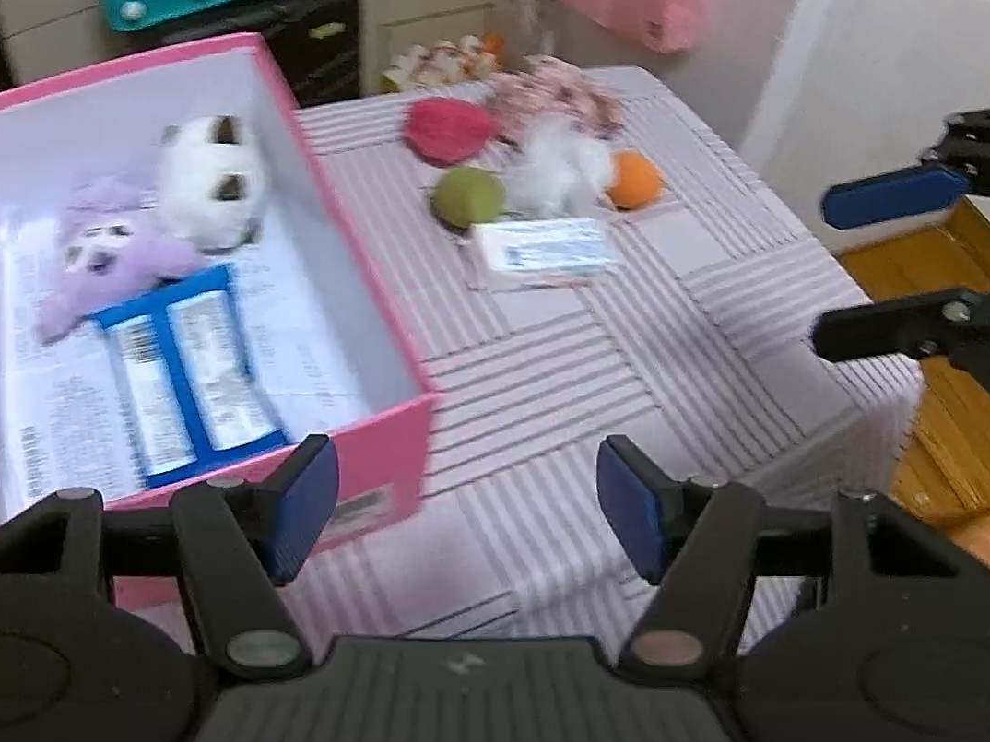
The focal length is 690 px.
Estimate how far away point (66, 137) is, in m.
0.38
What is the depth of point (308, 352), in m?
0.37
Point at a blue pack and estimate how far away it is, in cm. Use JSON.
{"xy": [199, 412], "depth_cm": 31.8}
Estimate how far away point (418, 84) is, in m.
1.37
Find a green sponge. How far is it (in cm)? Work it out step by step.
Location: (465, 195)
Edge pixels: (430, 207), (502, 185)
Size in the image = √((502 - 430)² + (207 - 185)²) = 75 px
Real size ≈ 4.8 cm
Distance from the camera = focal length × real size / size in the image = 690 × 4.8 / 75 = 44.2 cm
